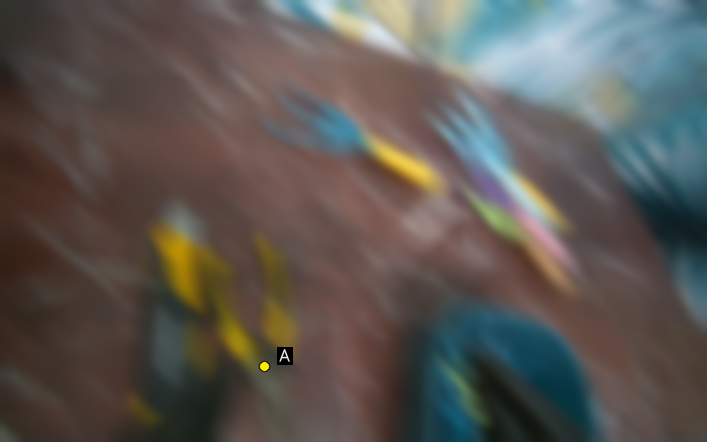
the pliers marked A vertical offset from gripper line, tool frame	down: 3.6 inches
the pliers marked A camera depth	7.4 inches
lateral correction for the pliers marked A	left: 2.7 inches
